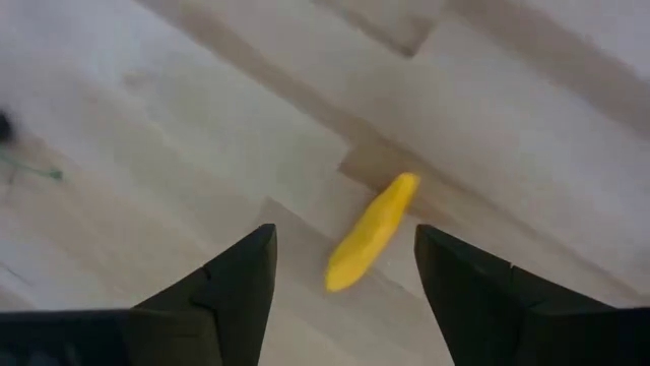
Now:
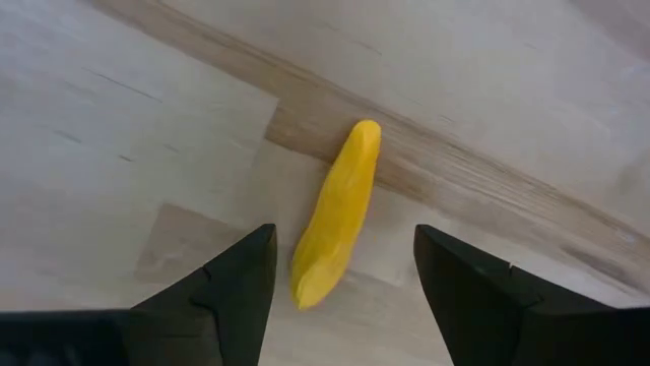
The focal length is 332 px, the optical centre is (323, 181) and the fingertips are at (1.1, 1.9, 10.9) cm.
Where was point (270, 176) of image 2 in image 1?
[337, 195]
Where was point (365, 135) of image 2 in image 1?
[404, 182]
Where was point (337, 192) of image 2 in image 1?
[379, 214]
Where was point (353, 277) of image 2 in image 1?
[385, 282]
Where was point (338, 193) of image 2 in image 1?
[380, 215]
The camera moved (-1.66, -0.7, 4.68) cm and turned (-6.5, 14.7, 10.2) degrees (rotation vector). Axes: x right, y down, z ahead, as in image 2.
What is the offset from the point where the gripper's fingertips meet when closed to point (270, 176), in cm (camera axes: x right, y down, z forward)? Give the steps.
Same point in image 1: (337, 195)
Lens distortion: small
With the camera's turn undone = (337, 195) rotated by (6.5, -14.7, -10.2) degrees = (250, 162)
Parallax in x = 250 - 270 = -20 px
Pixels from centre = 250 - 323 = -73 px
Depth = (focal length * move right - pixels from centre * move ahead) / parallax = (332 * (-1.66) - (-73) * 4.68) / (-20) = (-551.12 - (-341.64)) / (-20) = -209.48 / (-20) = 10.5 cm
Right of the camera = (x - centre x) * depth / focal length = (270 - 323) * 10.5 / 332 = -1.7 cm
Down from the camera = (y - centre y) * depth / focal length = (176 - 181) * 10.5 / 332 = -0.2 cm
Offset = (right, down, depth) - fingertips = (-1.7, -0.2, 10.5) - (1.1, 1.9, 10.9) = (-2.8, -2.1, -0.4) cm
Between the fingers? no
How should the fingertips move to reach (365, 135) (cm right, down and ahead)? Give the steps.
Same point in image 1: (404, 182)
Lens distortion: small
With the camera's turn undone = (404, 182) rotated by (6.5, -14.7, -10.2) degrees = (313, 138)
Parallax in x = 313 - 365 = -52 px
Pixels from centre = 313 - 323 = -10 px
Depth = (focal length * move right - pixels from centre * move ahead) / parallax = (332 * (-1.66) - (-10) * 4.68) / (-52) = (-551.12 - (-46.8)) / (-52) = -504.32 / (-52) = 9.7 cm
Right of the camera = (x - centre x) * depth / focal length = (365 - 323) * 9.7 / 332 = 1.2 cm
Down from the camera = (y - centre y) * depth / focal length = (135 - 181) * 9.7 / 332 = -1.3 cm
Offset = (right, down, depth) - fingertips = (1.2, -1.3, 9.7) - (1.1, 1.9, 10.9) = (0.1, -3.2, -1.2) cm
Between the fingers? no
